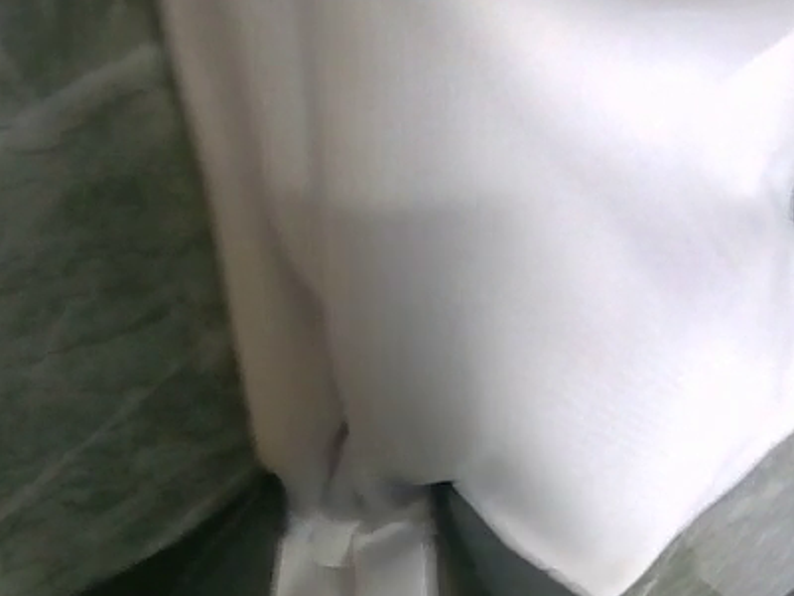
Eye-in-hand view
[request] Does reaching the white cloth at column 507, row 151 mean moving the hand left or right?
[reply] right
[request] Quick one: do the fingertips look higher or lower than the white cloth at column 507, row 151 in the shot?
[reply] In the shot, the fingertips appear lower than the white cloth at column 507, row 151.
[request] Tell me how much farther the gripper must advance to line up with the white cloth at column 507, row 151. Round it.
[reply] The white cloth at column 507, row 151: 0.04 metres.
